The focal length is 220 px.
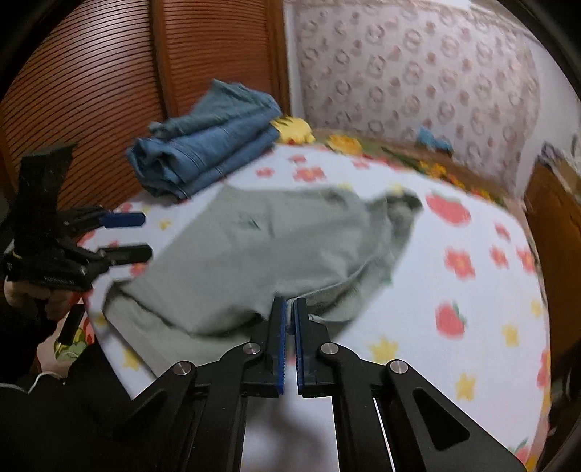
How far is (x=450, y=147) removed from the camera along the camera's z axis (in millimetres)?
1333

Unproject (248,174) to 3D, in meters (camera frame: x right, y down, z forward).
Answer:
(-0.062, -0.137, 0.390)

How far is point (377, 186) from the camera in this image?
352 mm

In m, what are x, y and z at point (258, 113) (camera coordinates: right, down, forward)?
(-0.048, -0.262, 0.384)

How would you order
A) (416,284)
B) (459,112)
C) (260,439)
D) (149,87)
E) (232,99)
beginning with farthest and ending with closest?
(459,112) → (149,87) → (232,99) → (416,284) → (260,439)

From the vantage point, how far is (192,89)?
68.6 centimetres

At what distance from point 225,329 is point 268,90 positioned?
1.253m

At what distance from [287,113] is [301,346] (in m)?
1.563

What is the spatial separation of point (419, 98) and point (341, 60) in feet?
2.397

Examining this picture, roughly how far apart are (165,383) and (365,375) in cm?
6.7

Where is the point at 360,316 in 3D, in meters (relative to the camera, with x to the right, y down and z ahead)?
(0.066, 0.055, 0.190)

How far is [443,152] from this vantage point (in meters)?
1.342

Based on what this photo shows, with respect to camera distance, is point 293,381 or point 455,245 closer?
point 293,381

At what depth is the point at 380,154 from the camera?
106.6cm

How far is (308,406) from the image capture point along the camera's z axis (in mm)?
142

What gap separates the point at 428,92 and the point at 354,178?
5.732ft

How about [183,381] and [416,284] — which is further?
[416,284]

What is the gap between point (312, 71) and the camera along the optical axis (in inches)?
65.68

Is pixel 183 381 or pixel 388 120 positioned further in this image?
pixel 388 120

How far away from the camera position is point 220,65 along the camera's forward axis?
722mm

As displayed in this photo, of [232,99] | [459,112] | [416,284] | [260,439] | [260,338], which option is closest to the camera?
[260,338]

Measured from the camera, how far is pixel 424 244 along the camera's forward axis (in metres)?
0.248
